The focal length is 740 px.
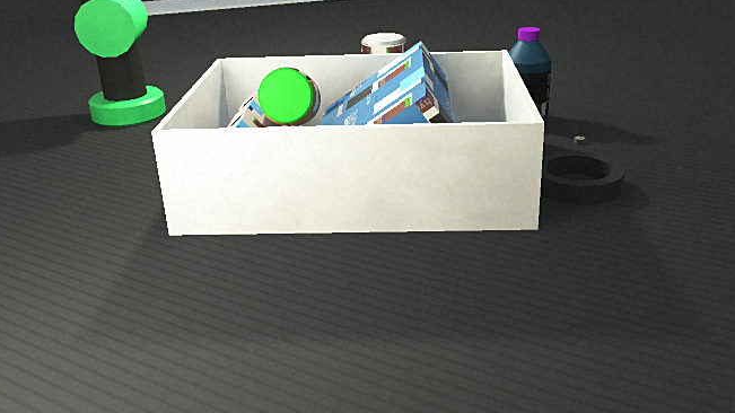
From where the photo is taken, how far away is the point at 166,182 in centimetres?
78.9

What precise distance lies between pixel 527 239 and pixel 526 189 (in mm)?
53

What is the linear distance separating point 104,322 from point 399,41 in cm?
61.0

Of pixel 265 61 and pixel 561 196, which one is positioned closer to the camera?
pixel 561 196

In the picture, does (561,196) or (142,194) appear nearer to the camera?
(561,196)

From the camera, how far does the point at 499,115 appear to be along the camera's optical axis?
3.430ft

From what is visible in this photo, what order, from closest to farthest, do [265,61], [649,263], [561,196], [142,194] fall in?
[649,263] → [561,196] → [142,194] → [265,61]

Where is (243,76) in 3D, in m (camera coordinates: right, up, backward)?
(-0.174, 0.183, -1.037)

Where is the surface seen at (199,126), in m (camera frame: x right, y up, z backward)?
(-0.207, 0.098, -0.915)

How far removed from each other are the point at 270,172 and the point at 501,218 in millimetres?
249

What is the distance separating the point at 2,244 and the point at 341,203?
374 millimetres

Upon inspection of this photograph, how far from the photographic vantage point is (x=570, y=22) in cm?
170.7

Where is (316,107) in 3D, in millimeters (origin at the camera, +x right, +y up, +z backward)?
(-61, 119, -892)

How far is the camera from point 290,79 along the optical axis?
0.834 metres

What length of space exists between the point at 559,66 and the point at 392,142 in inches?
28.51

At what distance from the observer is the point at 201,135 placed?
2.508 feet

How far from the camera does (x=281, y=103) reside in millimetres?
837

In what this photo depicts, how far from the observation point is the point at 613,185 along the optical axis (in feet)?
2.761

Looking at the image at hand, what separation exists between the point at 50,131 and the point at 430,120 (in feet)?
2.196

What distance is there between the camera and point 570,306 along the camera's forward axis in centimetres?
66.1

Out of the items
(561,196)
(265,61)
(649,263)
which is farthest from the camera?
(265,61)

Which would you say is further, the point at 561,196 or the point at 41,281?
the point at 561,196

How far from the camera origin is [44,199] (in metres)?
0.918
